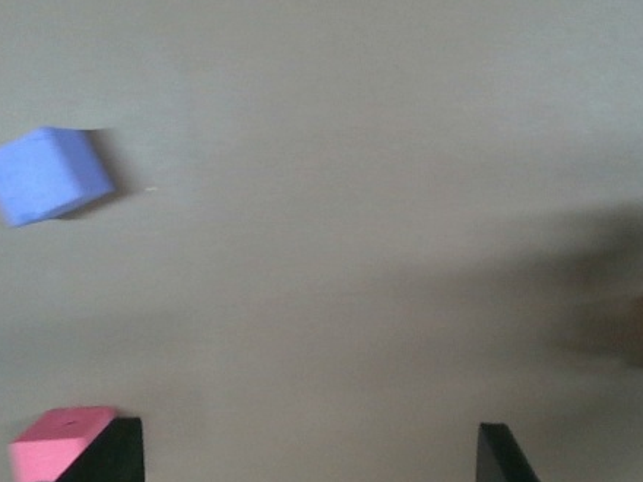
Please report the distance between the lens and point [518, 171]. [metres] Leave out the unit. Answer: 0.478
Compute the norm of the vector from point [617, 54] to the small pinkish-red foam cube at pixel [62, 444]. [metres] Leave out the unit. Answer: 0.563
how far away is the small pinkish-red foam cube at pixel [62, 444] from the camera in this shot
[metres] Leave out the unit. Answer: 0.474
